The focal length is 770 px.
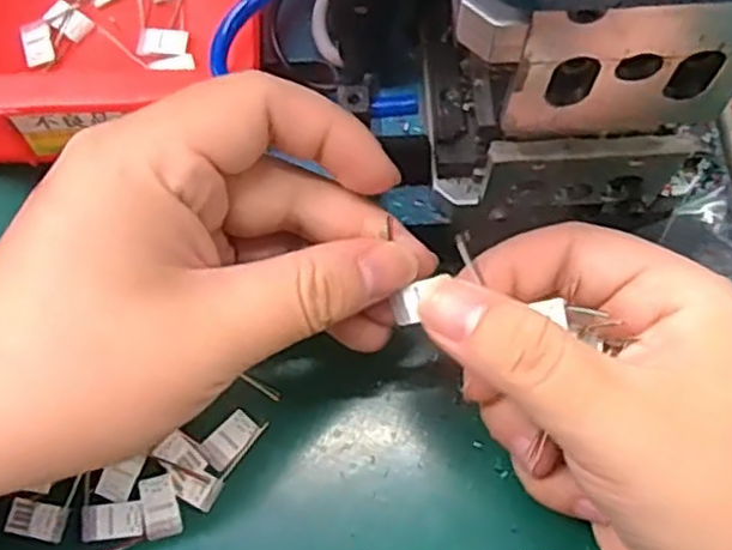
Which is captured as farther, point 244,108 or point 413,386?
point 413,386

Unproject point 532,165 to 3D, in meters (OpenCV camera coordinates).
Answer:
(0.050, -0.033, 0.231)

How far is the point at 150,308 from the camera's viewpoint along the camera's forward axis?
0.184m

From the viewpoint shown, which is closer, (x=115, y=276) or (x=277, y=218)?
(x=115, y=276)

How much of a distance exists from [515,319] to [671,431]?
47mm

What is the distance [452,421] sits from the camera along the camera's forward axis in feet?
0.912

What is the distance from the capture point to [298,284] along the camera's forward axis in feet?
0.670

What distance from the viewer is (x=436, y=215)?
270 mm

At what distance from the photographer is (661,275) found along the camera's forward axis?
0.212m

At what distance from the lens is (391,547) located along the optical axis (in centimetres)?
26.4

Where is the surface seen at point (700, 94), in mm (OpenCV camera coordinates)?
(86, -46, 198)

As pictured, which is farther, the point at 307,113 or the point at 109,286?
the point at 307,113

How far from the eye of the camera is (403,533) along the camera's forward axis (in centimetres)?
26.6

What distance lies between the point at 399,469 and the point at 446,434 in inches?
0.82

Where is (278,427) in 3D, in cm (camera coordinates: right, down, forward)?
(-3.1, 5.4, 27.5)

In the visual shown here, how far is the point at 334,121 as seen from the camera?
8.12 inches

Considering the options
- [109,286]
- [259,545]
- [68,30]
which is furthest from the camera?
[68,30]

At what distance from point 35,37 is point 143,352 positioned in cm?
20.4

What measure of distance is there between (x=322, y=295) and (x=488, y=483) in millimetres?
107

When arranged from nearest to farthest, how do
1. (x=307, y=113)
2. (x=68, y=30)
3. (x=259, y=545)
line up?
(x=307, y=113) → (x=259, y=545) → (x=68, y=30)

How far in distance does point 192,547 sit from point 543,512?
0.121 meters

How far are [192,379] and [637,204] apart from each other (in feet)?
0.509

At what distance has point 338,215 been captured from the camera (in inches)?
8.68
